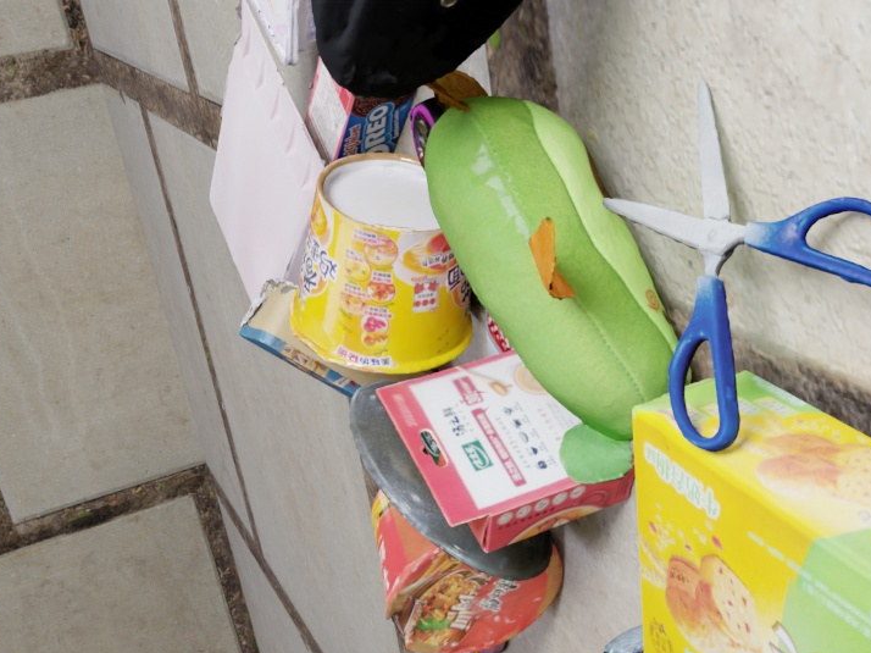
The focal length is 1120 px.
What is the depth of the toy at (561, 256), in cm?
58.2
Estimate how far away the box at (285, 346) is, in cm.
93.3
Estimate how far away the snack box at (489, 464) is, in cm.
70.0
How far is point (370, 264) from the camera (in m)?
0.740
